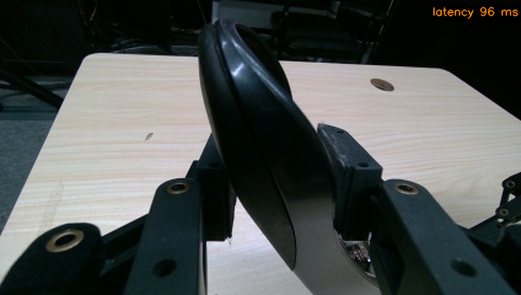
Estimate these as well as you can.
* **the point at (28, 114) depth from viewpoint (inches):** 50
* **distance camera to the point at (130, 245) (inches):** 3
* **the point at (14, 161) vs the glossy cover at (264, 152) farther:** point at (14, 161)
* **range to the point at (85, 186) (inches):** 11
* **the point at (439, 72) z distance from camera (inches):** 25
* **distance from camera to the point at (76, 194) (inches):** 10
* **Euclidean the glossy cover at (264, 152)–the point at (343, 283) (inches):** 3
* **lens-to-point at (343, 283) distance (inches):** 4
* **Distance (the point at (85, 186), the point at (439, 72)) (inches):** 30
